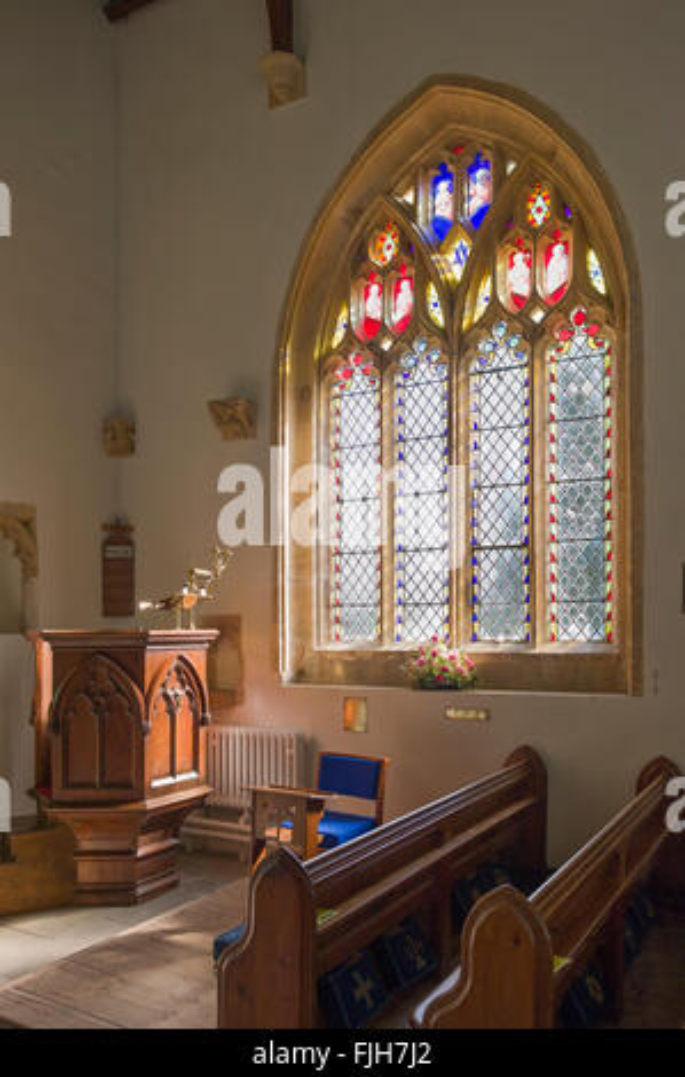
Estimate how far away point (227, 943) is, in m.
3.532
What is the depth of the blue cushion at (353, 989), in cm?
332.8
